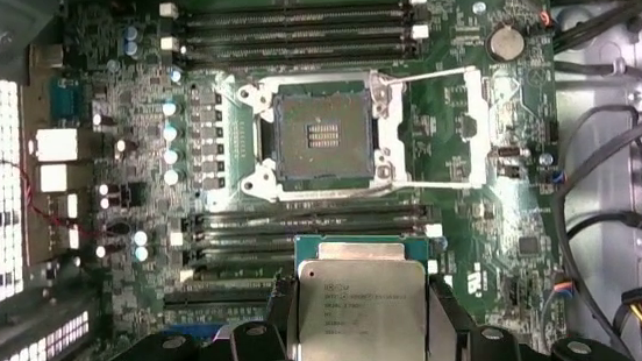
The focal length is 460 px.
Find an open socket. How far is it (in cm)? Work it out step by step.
Pixel: (323, 135)
Edges: (360, 71), (367, 196)
Size in pixels = sqrt((367 - 360)**2 + (196 - 71)**2) = 125 px
Actual size ~ 7.7 cm
Depth = focal length * actual size / size in pixels = 460 * 7.7 / 125 = 28.3 cm
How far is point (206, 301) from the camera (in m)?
0.276
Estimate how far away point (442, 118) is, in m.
0.283
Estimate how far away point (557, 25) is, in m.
0.299
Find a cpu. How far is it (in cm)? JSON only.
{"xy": [361, 317], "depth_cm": 15.1}
